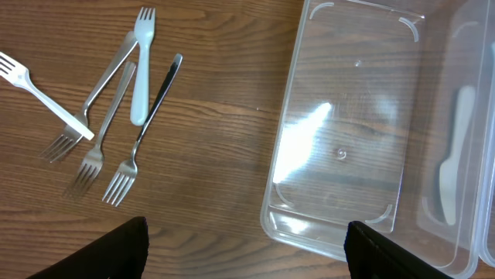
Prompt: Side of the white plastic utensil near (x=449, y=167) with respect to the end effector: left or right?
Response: right

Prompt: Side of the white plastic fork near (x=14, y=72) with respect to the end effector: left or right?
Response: left

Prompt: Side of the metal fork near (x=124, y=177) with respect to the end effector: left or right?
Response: left

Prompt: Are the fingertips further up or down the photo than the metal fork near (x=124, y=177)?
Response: Down

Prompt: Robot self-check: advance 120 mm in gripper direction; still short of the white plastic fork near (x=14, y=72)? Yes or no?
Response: Yes

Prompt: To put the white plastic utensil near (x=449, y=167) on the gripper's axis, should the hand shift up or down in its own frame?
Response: down

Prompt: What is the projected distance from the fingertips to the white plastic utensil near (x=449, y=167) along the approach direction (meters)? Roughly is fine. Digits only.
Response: 0.20

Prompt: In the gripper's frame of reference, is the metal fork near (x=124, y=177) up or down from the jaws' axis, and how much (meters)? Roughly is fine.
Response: down: 0.10

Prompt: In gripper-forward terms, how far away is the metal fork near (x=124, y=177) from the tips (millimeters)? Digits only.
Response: 184

